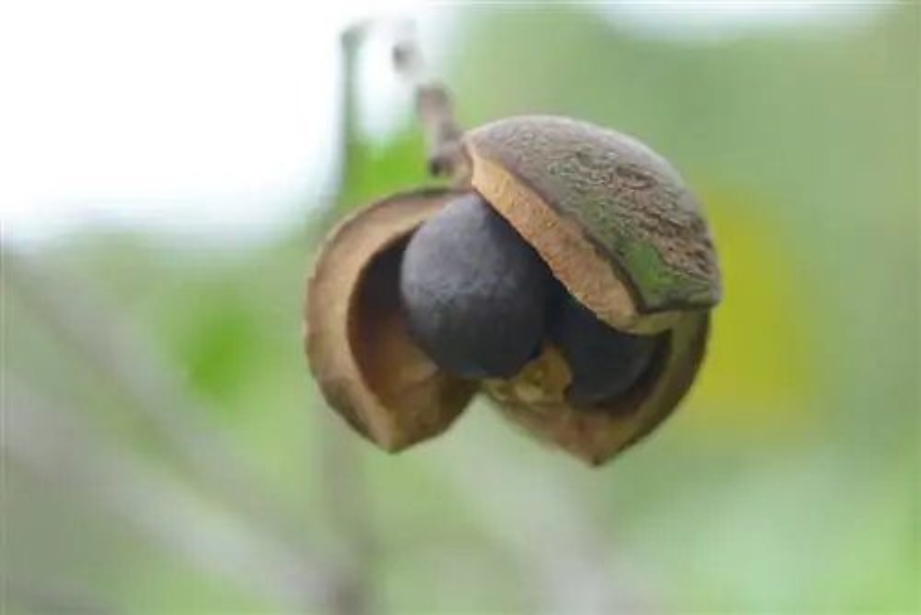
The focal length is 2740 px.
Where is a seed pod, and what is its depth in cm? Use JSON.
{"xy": [584, 334], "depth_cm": 20.9}
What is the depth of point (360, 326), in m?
0.218
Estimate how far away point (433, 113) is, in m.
0.224
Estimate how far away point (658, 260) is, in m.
0.198
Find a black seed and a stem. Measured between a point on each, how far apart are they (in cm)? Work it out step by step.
Black seed: at (474, 291), depth ≈ 20.7 cm
Stem: at (433, 113), depth ≈ 22.4 cm
Difference across the image ≈ 1.5 cm
Depth difference = 22.4 - 20.7 = 1.7 cm
Distance = √(difference across the image² + depth difference²) = √(1.5² + 1.7²) = 2.3 cm
